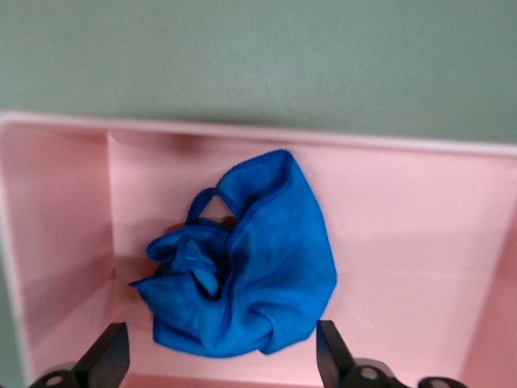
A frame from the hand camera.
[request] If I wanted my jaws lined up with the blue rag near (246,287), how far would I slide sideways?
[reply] From here, 1.3cm to the right.
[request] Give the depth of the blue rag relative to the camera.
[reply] I'd estimate 22.8cm.
